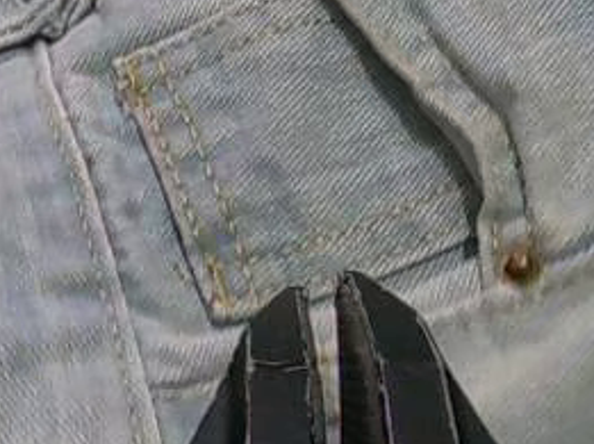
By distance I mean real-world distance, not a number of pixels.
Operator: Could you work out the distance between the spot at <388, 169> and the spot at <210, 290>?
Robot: About 3.6 cm.
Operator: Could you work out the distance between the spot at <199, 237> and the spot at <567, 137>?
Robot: About 6.1 cm.
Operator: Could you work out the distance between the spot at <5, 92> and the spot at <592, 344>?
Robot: About 11.5 cm.
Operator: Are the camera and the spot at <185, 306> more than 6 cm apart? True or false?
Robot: True.
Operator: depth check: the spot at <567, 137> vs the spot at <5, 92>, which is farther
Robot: The spot at <5, 92>.
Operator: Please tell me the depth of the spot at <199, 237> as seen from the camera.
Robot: About 15.2 cm.
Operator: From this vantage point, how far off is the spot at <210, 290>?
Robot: About 14.9 cm.
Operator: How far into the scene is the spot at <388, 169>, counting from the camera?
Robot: About 15.7 cm.
